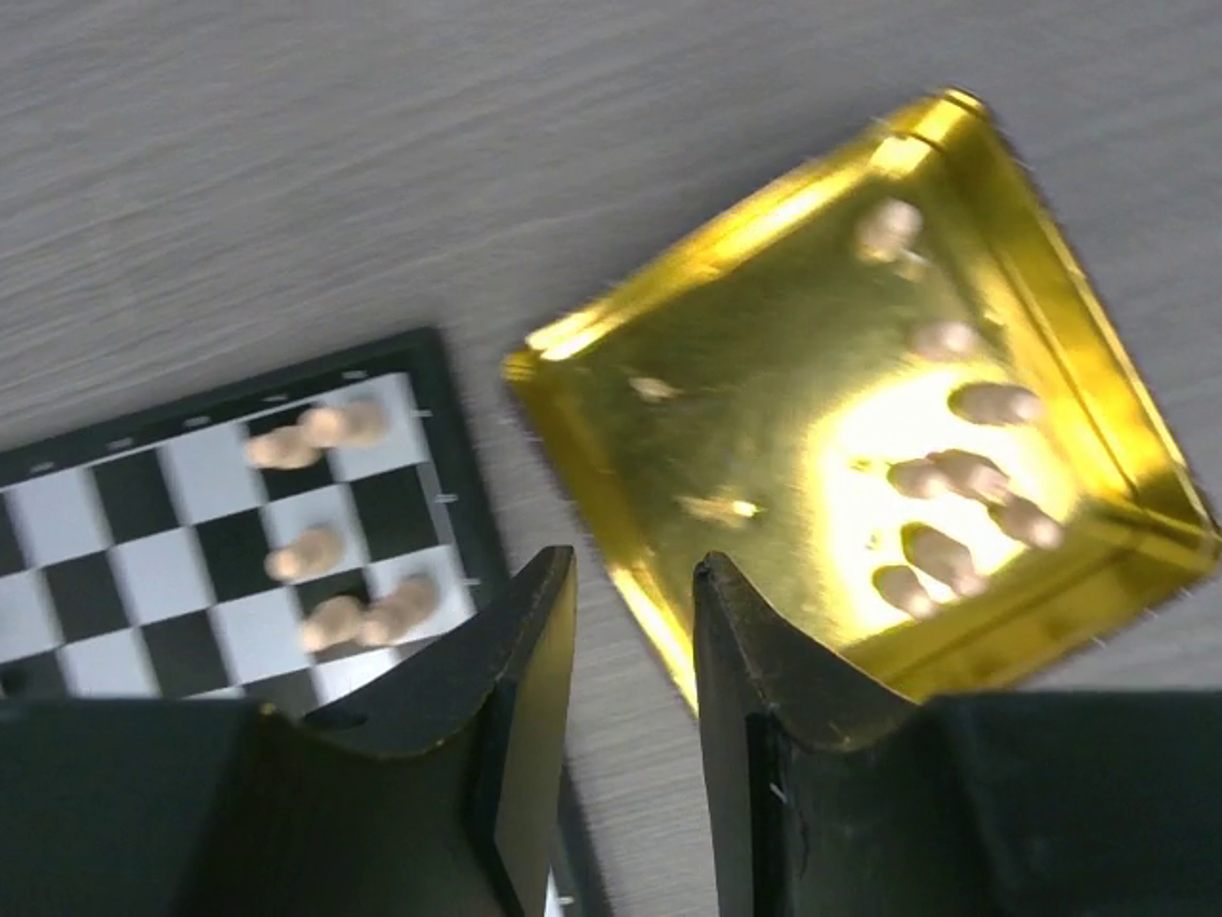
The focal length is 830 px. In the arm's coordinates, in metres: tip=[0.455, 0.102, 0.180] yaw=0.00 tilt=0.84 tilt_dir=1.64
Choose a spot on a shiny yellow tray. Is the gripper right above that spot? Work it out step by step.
Shiny yellow tray: at (743, 411)
Going straight down, the gripper lands at: (671, 503)
Gap right in the picture ≈ 0.027 m
Gap up in the picture ≈ 0.033 m
Picture right, in the arm's axes = (cos(yaw), sin(yaw)) = (cos(0.00), sin(0.00)) = (1.000, 0.000)
Picture up, in the arm's axes = (-sin(yaw), cos(yaw)) = (0.000, 1.000)
Move = gap right × picture right + gap up × picture up = 0.027 × (1.000, 0.000) + 0.033 × (0.000, 1.000) = (0.027, 0.033) m
Target = tip + move = (0.455, 0.102) + (0.027, 0.033) = (0.482, 0.135) m
Distance to move = √(0.027² + 0.033²) = 0.043 m
Lined up (within 0.02 m)? 0.043 ≥ 0.02, so no
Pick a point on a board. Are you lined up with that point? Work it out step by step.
Board: at (132, 497)
Going straight down, the gripper lands at: (671, 503)
Gap right in the picture ≈ -0.201 m
Gap up in the picture ≈ 0.003 m
Picture right, in the arm's axes = (cos(yaw), sin(yaw)) = (cos(0.00), sin(0.00)) = (1.000, 0.000)
Picture up, in the arm's axes = (-sin(yaw), cos(yaw)) = (0.000, 1.000)
Move = gap right × picture right + gap up × picture up = -0.201 × (1.000, 0.000) + 0.003 × (0.000, 1.000) = (-0.201, 0.003) m
Target = tip + move = (0.455, 0.102) + (-0.201, 0.003) = (0.254, 0.105) m
Distance to move = √((-0.201)² + 0.003²) = 0.201 m
Lined up (within 0.02 m)? 0.201 ≥ 0.02, so no
